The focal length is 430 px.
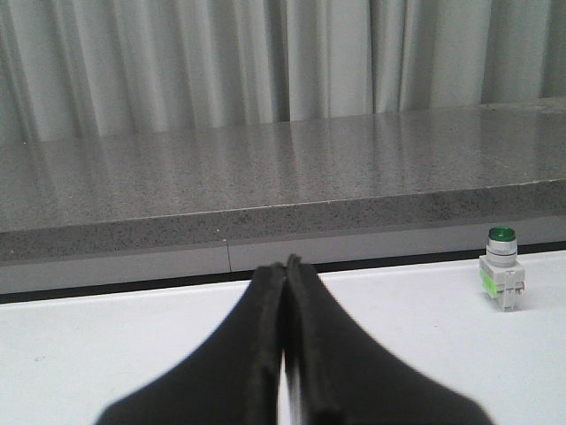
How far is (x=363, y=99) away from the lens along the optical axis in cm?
110.8

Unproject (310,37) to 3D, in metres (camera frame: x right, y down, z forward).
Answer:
(0.068, -0.386, 1.084)

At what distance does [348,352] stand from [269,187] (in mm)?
515

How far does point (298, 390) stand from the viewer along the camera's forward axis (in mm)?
86

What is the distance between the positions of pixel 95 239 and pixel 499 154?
56.4 centimetres

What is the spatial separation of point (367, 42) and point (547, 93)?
0.523 meters

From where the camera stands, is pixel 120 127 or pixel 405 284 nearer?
pixel 405 284

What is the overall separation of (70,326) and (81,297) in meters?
0.066

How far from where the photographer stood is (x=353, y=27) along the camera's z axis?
1.054m

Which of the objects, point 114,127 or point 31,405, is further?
point 114,127

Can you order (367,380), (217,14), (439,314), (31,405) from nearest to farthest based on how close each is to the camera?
(367,380), (31,405), (439,314), (217,14)

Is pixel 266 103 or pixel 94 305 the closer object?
pixel 94 305

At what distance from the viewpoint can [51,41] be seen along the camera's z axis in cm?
107.4

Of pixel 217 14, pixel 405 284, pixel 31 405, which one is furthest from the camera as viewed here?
pixel 217 14

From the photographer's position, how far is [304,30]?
1.068 metres

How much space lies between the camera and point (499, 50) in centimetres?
116.1

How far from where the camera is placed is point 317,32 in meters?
1.088

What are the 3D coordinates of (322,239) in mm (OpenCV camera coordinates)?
(47, 57, 531)

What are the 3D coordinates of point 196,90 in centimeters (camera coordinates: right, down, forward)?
(-22.5, -26.4, 112.4)

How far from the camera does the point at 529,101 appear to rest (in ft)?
3.611

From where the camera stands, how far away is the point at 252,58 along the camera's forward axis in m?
1.095

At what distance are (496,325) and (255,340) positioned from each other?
16.28 inches

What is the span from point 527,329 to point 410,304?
0.357 feet
